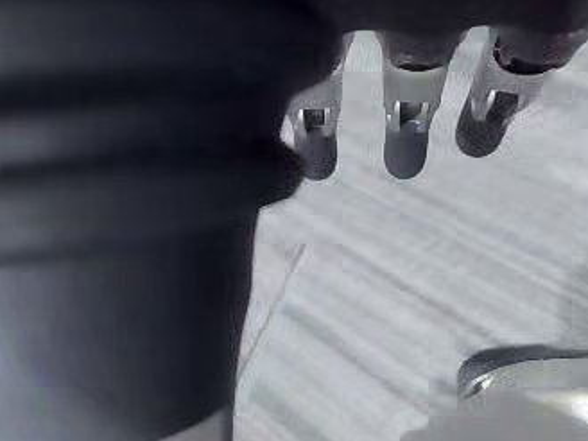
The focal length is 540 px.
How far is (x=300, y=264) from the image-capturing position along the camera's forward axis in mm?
700

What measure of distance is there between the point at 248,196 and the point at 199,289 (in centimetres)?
1.2

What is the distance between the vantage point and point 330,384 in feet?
2.109

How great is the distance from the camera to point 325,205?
69.2 centimetres

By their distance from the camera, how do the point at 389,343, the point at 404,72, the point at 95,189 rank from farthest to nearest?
the point at 389,343 → the point at 404,72 → the point at 95,189

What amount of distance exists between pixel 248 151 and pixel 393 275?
22.69 inches

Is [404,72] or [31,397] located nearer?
[31,397]

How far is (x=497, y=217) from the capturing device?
558 mm

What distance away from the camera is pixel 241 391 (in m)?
0.725

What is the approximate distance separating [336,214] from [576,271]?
0.286m

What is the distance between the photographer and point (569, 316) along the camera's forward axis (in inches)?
19.70

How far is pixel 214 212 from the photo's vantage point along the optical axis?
2.28 inches

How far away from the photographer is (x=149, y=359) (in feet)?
0.187

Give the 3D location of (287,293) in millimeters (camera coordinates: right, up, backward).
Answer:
(-8, -96, -704)

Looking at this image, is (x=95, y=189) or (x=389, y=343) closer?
(x=95, y=189)

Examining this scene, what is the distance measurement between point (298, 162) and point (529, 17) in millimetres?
58

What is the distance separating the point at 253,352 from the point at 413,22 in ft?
2.197

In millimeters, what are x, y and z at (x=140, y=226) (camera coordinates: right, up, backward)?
(-15, -1, -55)

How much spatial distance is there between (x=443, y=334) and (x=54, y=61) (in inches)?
22.31

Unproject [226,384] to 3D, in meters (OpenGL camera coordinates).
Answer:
(-0.008, -0.020, -0.064)

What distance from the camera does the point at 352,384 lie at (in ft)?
2.052

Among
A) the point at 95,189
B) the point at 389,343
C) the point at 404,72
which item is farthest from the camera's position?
the point at 389,343
